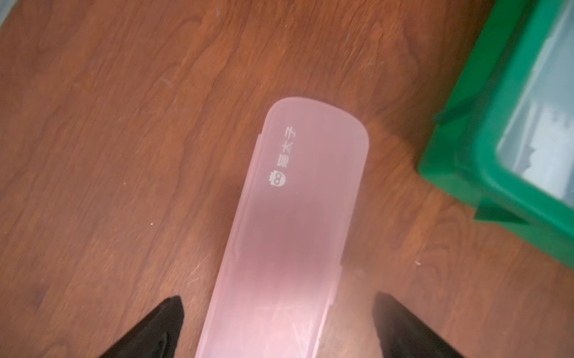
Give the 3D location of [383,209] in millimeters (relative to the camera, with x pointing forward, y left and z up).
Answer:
(158, -73, -22)

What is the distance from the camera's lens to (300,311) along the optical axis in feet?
0.437

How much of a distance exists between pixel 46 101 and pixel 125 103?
5.6 cm

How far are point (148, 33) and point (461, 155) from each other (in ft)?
0.712

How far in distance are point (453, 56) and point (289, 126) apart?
0.148 m

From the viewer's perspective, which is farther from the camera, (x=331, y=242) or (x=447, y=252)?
(x=447, y=252)

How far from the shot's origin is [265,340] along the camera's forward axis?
5.10 inches

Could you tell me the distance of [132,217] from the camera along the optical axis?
0.143 m

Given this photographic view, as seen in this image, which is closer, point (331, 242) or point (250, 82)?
point (331, 242)

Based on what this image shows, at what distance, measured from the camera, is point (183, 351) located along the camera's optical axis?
0.451ft

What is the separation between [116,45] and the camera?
0.152 metres

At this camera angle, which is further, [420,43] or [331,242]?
[420,43]

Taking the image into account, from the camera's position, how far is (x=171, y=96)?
15.2 cm

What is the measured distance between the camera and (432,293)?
0.512ft

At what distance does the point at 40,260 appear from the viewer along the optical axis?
13.6cm

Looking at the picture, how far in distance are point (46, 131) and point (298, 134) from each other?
181 mm

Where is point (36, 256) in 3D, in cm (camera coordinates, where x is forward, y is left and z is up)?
(13.6, 17.6, -5.1)

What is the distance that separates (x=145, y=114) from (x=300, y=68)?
12.0cm

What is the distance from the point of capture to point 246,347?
12.8cm

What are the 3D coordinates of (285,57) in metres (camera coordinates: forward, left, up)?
(0.161, 0.002, 0.087)

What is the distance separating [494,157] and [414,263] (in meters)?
0.090
